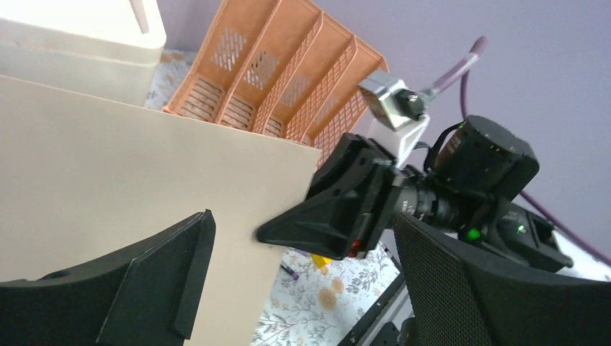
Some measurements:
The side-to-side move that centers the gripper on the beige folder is 12.8 cm to the left.
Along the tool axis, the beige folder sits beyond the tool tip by 5.8 cm.
